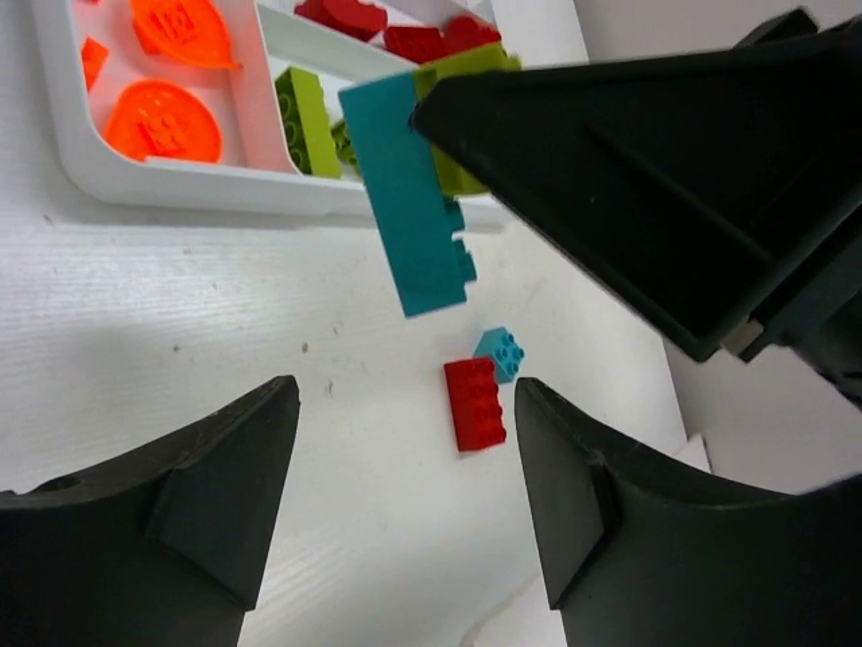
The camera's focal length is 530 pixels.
Query: Suppose the lime green brick located at <303, 115> gets towed away from the small teal brick located at <499, 344>. Which side of the lime green brick located at <303, 115> is at the back, right or left?
Result: Right
Query: If the image is covered over from the bottom upward, is the lime green brick located at <303, 115> hidden before the small teal brick located at <499, 344>?
Result: No
Query: If objects are stored in an array ordered by image column, with index 0 at the left, which gets index 0: the lime green brick located at <303, 115> or the small teal brick located at <499, 344>?
Result: The lime green brick
Query: With y measured downward from the top of the image, whose center has the lower y number, the small teal brick located at <499, 344> or the lime green brick located at <303, 115>?
Result: The lime green brick
Query: If something struck the white tray located at <256, 178> on its right as seen in the photo, would the white tray located at <256, 178> move toward the middle or the edge of the frame?
Result: The edge
